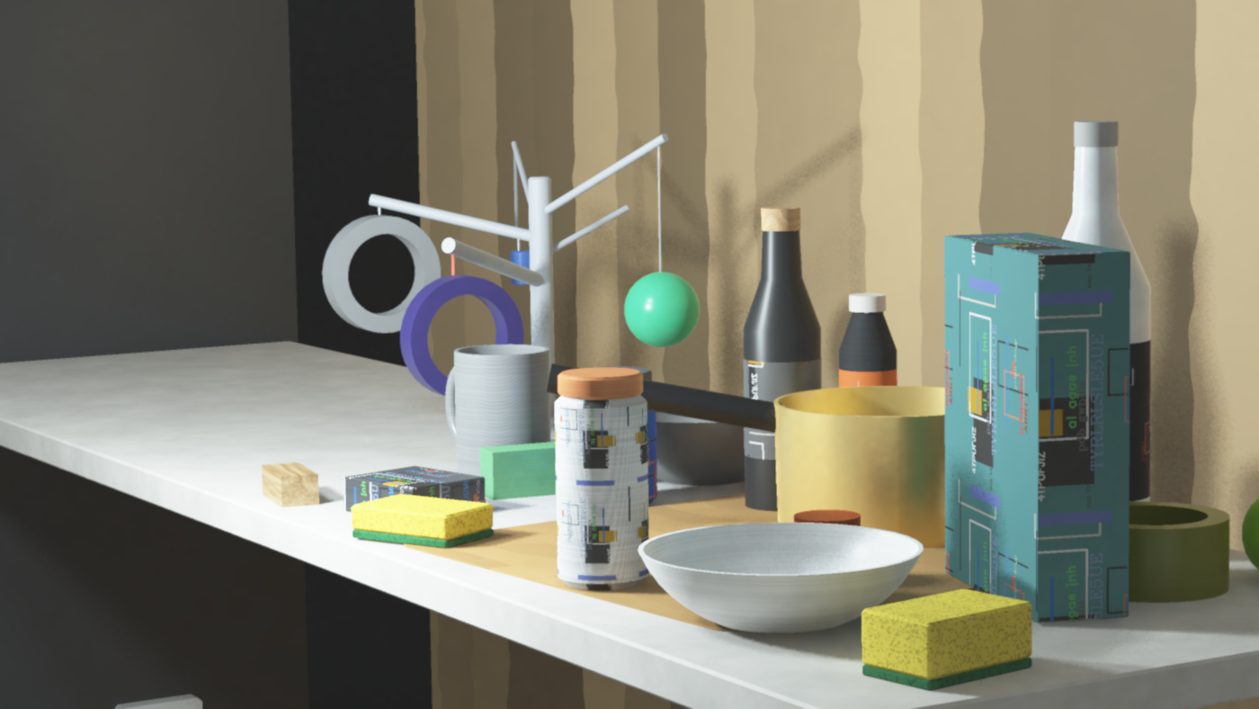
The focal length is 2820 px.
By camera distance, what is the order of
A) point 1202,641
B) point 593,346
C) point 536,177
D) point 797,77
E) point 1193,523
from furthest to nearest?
point 593,346 → point 797,77 → point 536,177 → point 1193,523 → point 1202,641

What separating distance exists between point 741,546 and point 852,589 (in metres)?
0.160

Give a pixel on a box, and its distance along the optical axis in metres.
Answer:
[1038, 422], 1.733 metres

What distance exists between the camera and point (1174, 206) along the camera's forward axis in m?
2.297

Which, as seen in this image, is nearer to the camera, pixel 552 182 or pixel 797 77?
pixel 797 77

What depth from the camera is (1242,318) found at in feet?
7.343

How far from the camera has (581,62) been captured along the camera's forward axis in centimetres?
312.1

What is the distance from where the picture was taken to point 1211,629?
173.2 cm

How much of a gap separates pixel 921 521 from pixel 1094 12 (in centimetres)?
57.7

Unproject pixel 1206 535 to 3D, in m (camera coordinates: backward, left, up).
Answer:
(-1.815, -0.372, -0.117)

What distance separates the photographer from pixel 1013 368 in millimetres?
1769

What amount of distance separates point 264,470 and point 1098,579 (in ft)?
2.566

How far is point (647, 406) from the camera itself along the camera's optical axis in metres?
2.068

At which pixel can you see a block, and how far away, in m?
(519,471), 2.248 m

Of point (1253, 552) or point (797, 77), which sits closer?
point (1253, 552)

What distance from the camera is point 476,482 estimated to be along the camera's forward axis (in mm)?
2180

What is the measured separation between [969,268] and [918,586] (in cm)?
21.4

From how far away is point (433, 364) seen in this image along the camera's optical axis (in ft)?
7.972

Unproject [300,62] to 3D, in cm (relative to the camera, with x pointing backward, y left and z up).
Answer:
(-502.3, 58.6, 52.0)
